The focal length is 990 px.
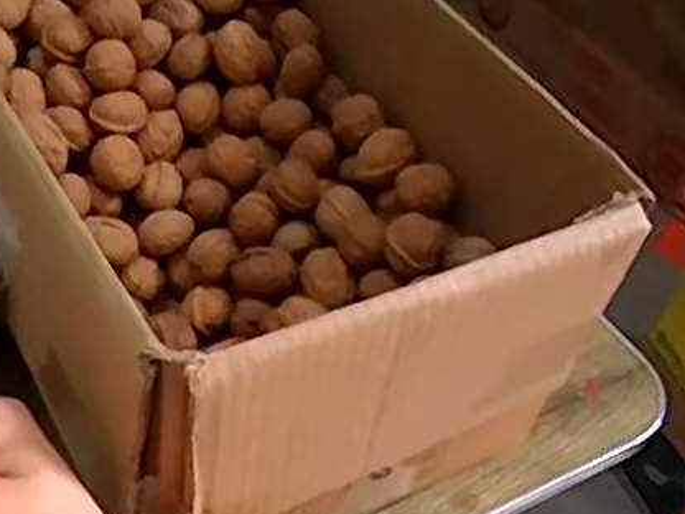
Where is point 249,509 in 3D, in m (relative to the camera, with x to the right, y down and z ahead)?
(-0.040, 0.109, 0.422)

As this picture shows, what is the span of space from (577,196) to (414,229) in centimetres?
9.0

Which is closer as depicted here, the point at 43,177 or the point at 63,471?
the point at 63,471

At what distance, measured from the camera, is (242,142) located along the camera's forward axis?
0.622m

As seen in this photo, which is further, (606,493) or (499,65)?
(606,493)

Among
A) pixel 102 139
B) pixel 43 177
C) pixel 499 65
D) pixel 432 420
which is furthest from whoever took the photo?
pixel 102 139

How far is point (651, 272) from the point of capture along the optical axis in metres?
1.335

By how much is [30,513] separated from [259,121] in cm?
35.3

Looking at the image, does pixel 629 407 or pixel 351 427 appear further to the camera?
pixel 629 407

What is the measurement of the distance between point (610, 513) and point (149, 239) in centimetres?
98.2

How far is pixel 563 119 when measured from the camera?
49.9 cm

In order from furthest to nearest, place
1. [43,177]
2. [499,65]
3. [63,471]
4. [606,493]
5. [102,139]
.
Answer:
[606,493] → [102,139] → [499,65] → [43,177] → [63,471]

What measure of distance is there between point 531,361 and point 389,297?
0.405 ft

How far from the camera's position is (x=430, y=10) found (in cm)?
56.9

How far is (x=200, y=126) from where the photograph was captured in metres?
0.643

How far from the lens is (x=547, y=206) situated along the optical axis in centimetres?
51.9

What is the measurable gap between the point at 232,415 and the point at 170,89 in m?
0.319

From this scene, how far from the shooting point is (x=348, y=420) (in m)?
0.427

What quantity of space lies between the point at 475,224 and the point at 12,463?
0.315 metres

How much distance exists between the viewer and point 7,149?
1.410 feet

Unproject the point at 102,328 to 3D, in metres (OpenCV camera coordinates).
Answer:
(-0.092, 0.027, 0.370)

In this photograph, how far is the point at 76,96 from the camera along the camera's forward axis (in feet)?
1.976

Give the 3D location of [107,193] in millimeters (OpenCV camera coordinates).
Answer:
(-145, -39, 599)
